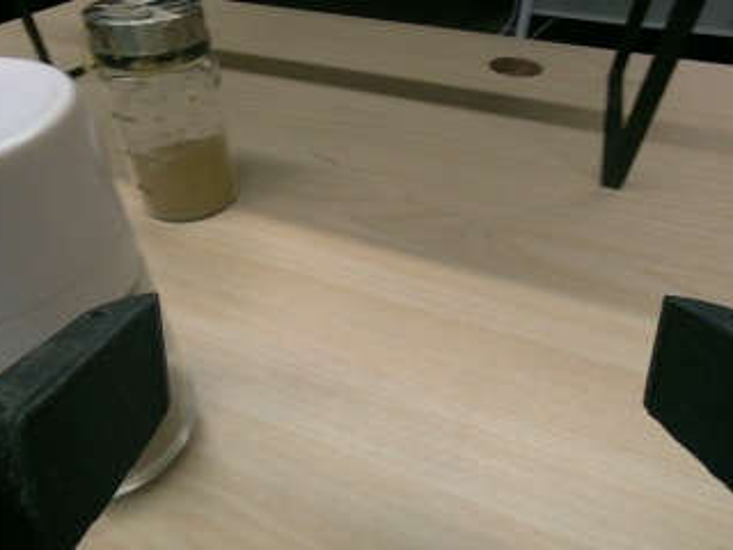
Input: When you look at this picture and think about how far things are from the camera, which would you say is nearer, the point at [310, 136] or the point at [276, 418]?
Output: Going with the point at [276, 418].
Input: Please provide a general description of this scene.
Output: Two dark gripper fingers extend over a light wood-grain tabletop. On the left are a glass jar with a metallic lid and, closer to the camera, a container with a large white upper part. A black, angled frame stands on the right, and a round hole is visible towards the back of the table.
Input: Along the viewing direction, how far away is the powder jar located at [166, 108]?
Output: It's roughly 269 mm from the lens.
Input: Report the depth value at the point at [305, 489].
Output: Looks like 188 mm.
Input: Which one is closer to the lens, the point at [440, 500] or the point at [216, 399], in this image?
Output: Should be the point at [440, 500].
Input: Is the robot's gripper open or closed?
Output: The gripper is open.
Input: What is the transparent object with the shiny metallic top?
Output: It is a small glass jar, resembling a spice shaker, that holds a yellowish-brown substance.
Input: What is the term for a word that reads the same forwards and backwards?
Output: Such a word is called a palindrome.
